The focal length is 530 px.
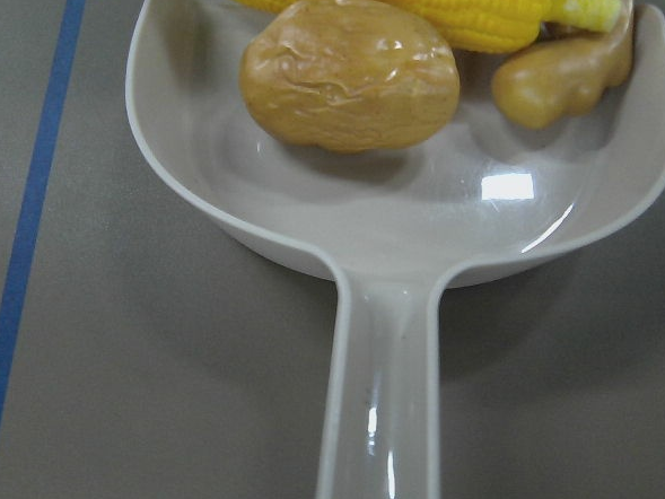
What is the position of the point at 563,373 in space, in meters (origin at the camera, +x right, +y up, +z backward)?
(0.096, -0.051, -0.215)

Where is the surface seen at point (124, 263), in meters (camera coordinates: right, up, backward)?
(-0.091, -0.006, -0.232)

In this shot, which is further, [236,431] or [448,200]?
[448,200]

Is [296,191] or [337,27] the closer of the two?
[337,27]

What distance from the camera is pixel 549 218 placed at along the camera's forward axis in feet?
0.770

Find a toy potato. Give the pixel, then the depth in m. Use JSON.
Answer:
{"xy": [349, 72], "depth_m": 0.199}

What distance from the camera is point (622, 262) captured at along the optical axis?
0.753 ft

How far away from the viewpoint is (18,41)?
0.270 m

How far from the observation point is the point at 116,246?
0.235 metres

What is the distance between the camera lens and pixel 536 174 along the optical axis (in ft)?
0.793

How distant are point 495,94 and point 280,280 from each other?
128 millimetres

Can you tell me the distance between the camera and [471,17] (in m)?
0.216

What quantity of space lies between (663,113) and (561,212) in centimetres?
5.8

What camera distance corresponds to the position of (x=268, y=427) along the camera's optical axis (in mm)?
210

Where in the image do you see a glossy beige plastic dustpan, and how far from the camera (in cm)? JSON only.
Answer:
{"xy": [383, 360], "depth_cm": 17.4}

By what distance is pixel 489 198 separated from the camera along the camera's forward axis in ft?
0.781

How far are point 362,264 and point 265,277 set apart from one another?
0.043 m

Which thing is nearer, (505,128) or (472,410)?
(472,410)

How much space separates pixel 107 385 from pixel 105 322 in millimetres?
27
